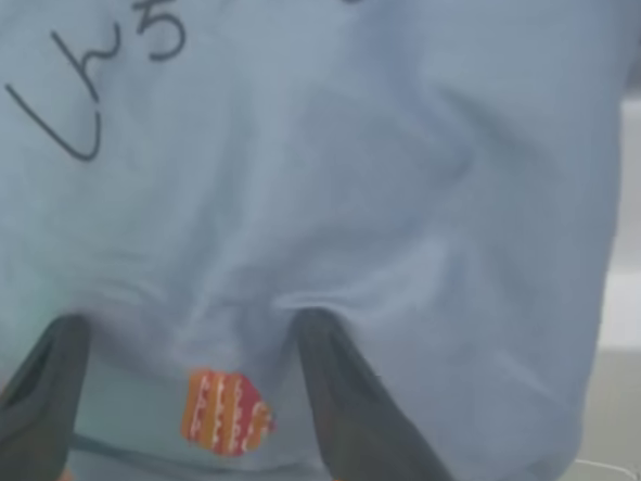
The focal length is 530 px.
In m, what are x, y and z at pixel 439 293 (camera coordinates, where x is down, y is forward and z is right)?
(0.009, 0.093, 0.019)

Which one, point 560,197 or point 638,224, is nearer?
point 560,197

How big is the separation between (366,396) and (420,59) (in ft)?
0.152

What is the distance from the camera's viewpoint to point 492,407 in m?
0.105

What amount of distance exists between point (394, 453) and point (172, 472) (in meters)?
0.047

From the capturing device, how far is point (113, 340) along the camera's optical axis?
3.35 inches

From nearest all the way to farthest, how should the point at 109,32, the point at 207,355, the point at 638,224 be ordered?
the point at 109,32
the point at 207,355
the point at 638,224

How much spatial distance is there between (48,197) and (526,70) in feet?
0.229

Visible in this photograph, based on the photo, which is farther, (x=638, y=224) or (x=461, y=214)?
(x=638, y=224)

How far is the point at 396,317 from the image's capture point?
3.69 inches

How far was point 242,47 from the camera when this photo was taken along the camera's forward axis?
0.222 ft

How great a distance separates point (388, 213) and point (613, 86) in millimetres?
36

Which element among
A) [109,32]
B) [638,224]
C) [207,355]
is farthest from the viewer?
[638,224]

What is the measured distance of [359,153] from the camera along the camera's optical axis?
0.079m

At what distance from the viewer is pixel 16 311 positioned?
0.082m

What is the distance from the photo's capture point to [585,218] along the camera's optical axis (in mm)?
92

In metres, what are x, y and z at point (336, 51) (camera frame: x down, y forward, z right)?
(-0.024, 0.071, 0.002)

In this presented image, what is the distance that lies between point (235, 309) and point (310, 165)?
0.026m

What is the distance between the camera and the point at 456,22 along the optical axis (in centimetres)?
7.4

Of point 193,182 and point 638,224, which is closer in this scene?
point 193,182

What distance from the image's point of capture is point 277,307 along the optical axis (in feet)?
0.286

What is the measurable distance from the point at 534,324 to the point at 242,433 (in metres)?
0.053

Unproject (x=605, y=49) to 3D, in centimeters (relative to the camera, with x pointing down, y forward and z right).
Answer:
(-2.6, 8.1, 3.9)
